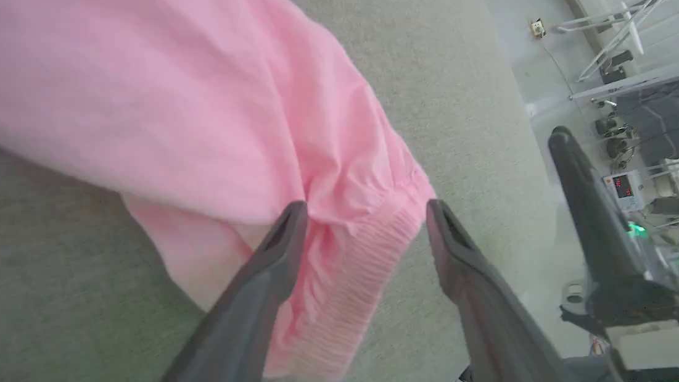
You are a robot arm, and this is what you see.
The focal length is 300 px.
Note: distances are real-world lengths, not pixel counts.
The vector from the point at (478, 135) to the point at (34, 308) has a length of 34.4 centimeters.
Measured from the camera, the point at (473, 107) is 33.0 centimeters away.
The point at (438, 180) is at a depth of 25.8 centimeters.
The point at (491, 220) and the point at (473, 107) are 12.7 centimeters apart.
